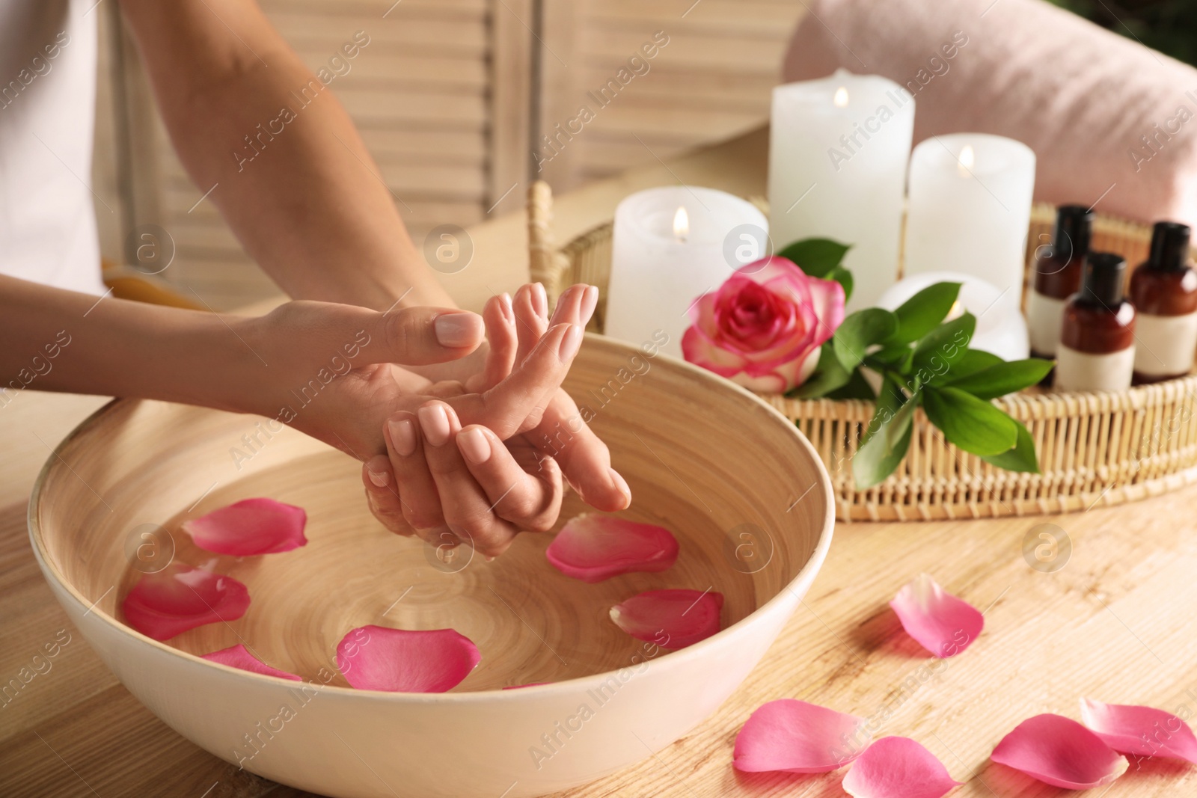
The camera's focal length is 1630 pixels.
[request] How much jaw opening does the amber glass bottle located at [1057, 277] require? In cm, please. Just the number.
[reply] 2.7
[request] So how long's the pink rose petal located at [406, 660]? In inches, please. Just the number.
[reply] 2.2
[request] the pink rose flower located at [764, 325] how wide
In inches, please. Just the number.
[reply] 3.2
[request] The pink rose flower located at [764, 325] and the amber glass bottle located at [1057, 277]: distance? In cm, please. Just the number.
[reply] 21.0
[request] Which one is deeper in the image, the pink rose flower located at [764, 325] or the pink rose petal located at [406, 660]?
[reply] pink rose flower
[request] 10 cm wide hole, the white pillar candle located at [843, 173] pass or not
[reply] yes
